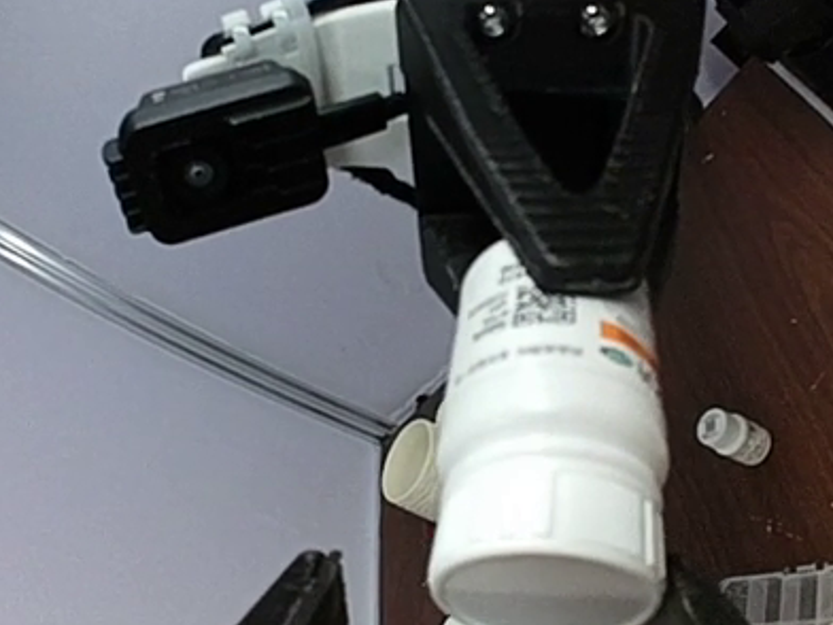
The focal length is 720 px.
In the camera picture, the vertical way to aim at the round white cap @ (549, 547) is up.
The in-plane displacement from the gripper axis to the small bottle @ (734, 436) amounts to 6.2 in to the right and 8.8 in down.
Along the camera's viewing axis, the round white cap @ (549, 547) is 2.9 in out.
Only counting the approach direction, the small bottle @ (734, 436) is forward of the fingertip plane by 10.9 in.
